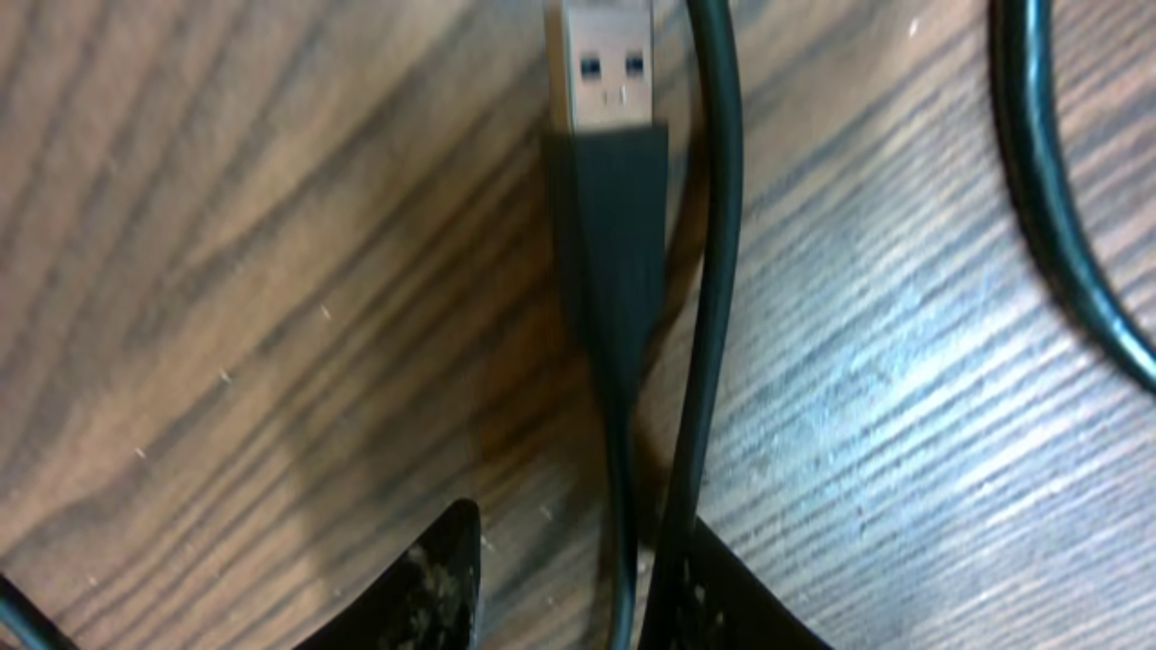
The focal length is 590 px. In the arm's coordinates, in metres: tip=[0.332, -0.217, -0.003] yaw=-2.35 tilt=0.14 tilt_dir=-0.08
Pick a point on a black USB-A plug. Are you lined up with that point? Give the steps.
Black USB-A plug: at (604, 141)
Going straight down, the gripper lands at: (575, 520)
Gap right in the picture ~ 0.004 m
Gap up in the picture ~ 0.060 m
Picture right, in the arm's axes = (cos(yaw), sin(yaw)) = (cos(-2.35), sin(-2.35)) = (-0.703, -0.711)
Picture up, in the arm's axes = (-sin(yaw), cos(yaw)) = (0.711, -0.703)
Move = gap right * picture right + gap up * picture up = 0.004 * (-0.703, -0.711) + 0.060 * (0.711, -0.703) = (0.040, -0.045) m
Target = tip + move = (0.332, -0.217) + (0.040, -0.045) = (0.372, -0.262) m
Length of the move = sqrt(0.040**2 + (-0.045)**2) = 0.060 m
Lined up (within 0.02 m)? 0.060 >= 0.02, so no
